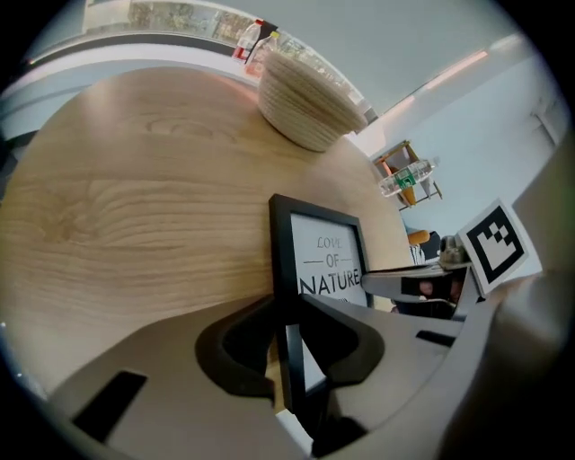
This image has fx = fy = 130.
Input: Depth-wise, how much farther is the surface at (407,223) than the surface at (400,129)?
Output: Around 81.1 centimetres.
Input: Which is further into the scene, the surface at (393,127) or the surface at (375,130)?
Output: The surface at (375,130).
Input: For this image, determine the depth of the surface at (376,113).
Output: Around 78.2 centimetres.
